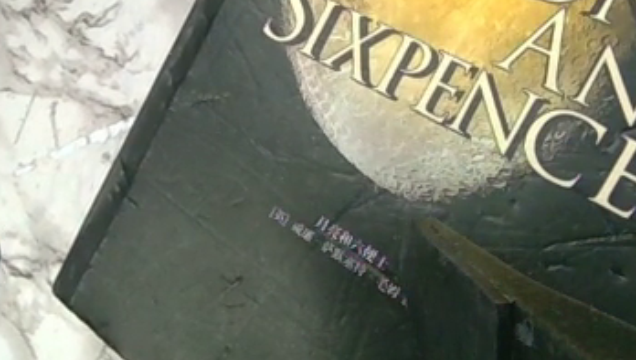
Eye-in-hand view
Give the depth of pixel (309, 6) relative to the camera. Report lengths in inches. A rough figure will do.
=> 8
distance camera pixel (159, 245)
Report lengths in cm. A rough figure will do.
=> 22
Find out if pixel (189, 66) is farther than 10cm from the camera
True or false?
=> True.
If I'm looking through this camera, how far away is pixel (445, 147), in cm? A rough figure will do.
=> 19
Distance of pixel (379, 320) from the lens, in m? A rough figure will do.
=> 0.19
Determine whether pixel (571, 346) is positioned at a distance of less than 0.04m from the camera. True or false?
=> False.
